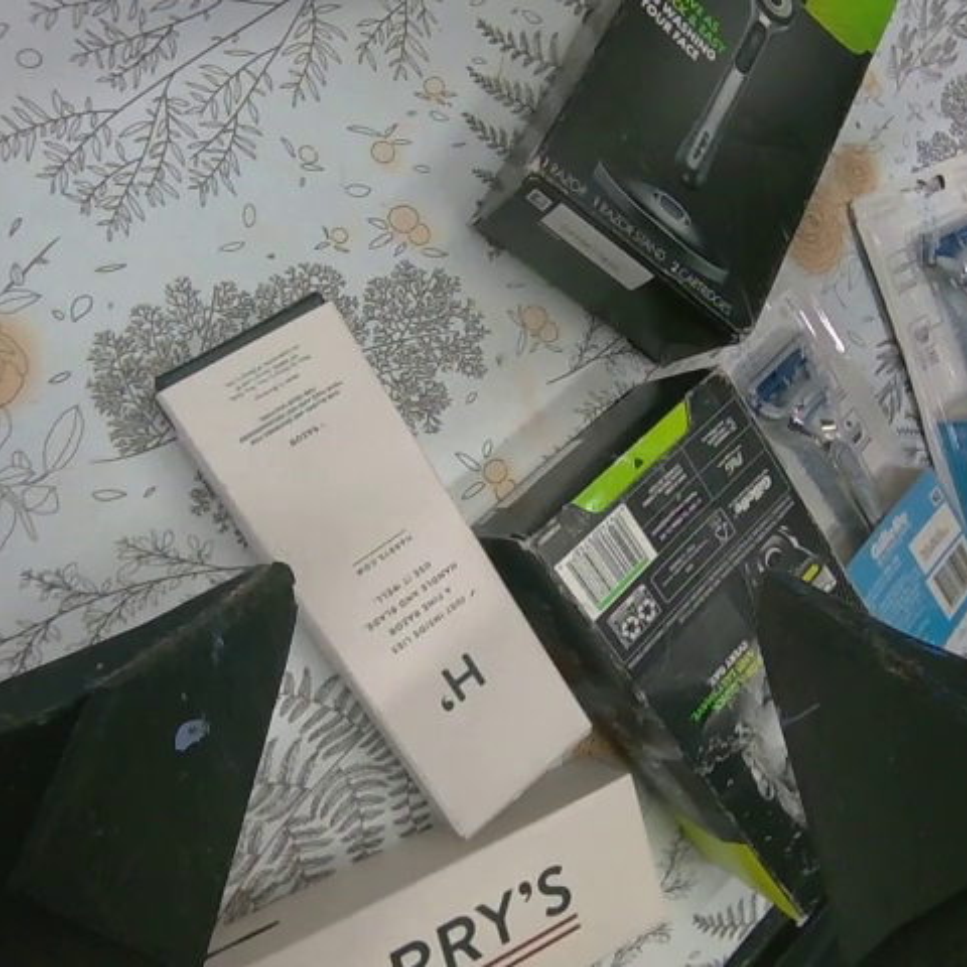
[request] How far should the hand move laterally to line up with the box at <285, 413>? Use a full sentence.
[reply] The left-right offset of the box at <285, 413> with respect to the end effector is 7.0 centimeters left.
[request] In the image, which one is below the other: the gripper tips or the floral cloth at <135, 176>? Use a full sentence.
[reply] In the image, the gripper tips are below the floral cloth at <135, 176>.
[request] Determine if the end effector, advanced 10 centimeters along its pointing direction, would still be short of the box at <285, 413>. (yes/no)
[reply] no
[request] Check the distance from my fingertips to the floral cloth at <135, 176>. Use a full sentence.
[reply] The floral cloth at <135, 176> lies roughly 19.2 centimeters from the fingertips.
